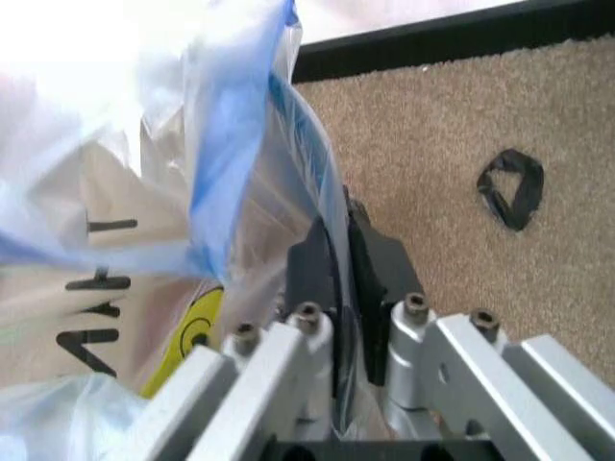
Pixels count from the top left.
Prompt: please estimate depth for the spot at pixel column 585, row 285
(in cm)
Response: I'd say 28.7 centimetres.

Prompt: how about the spot at pixel column 565, row 68, is it farther than 60 centimetres from the camera
Response: no

Prompt: How much deeper does the spot at pixel column 356, row 183 sit in the image than the spot at pixel column 568, row 304, in cm?
Response: About 12.1 centimetres further away.

Prompt: how far the spot at pixel column 356, row 183 from the spot at pixel column 519, row 230
(in cm)
Response: About 18.4 centimetres apart.

